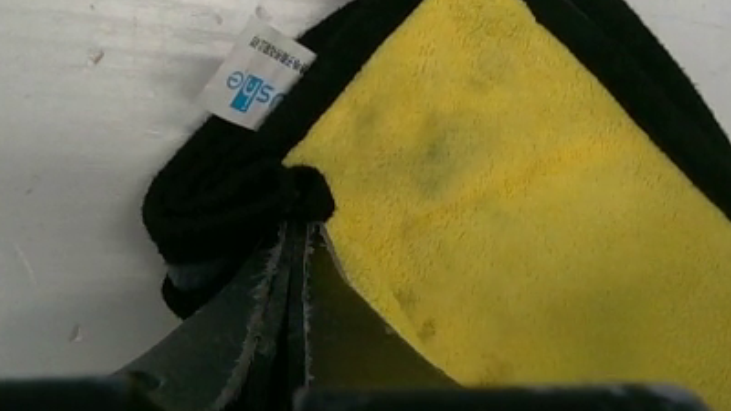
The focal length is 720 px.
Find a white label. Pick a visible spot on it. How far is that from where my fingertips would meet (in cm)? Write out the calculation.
Where the fingertips would meet: pixel (299, 235), depth ≈ 14.8 cm
White label: pixel (264, 64), depth ≈ 14.9 cm
Forward = object depth − fingertip depth = 14.9 − 14.8 = 0.1 cm
Right of the fingertips ≈ -0.8 cm
Down from the fingertips ≈ -3.5 cm
Total distance = √(forward² + right² + down²) = √(0.1² + (-0.8)² + (-3.5)²) = 3.6 cm
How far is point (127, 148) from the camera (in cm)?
14.6
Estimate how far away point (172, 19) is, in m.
0.150
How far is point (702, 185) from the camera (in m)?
0.183
